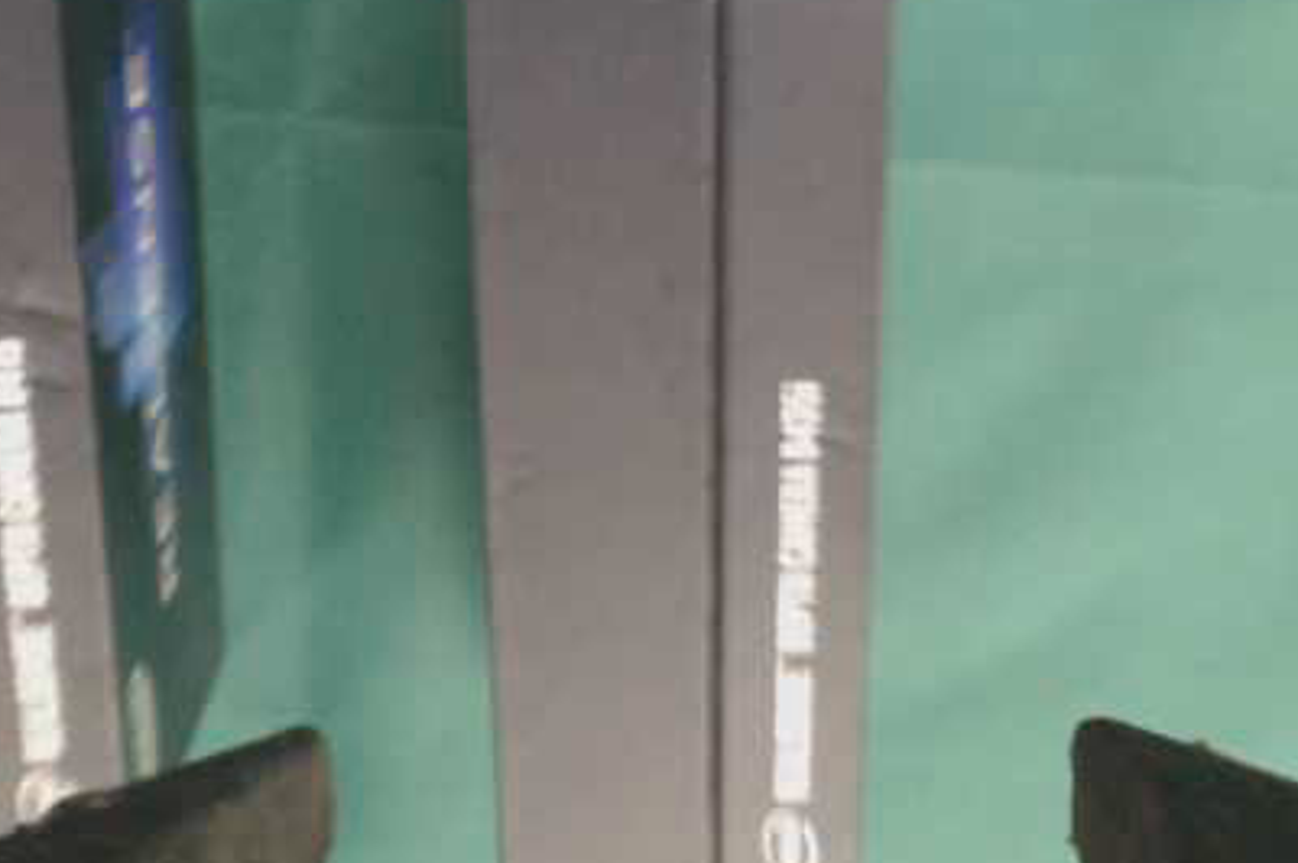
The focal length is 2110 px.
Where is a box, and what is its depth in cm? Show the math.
Location: (679, 60)
Edge pixels: (485, 413), (874, 413)
Apparent size = 874 - 485 = 389 px
Real size ≈ 5.0 cm
Distance from the camera = focal length × real size / apparent size = 2110 × 5.0 / 389 = 27.1 cm
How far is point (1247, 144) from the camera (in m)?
0.351
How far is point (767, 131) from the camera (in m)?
0.259
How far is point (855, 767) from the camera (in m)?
0.296
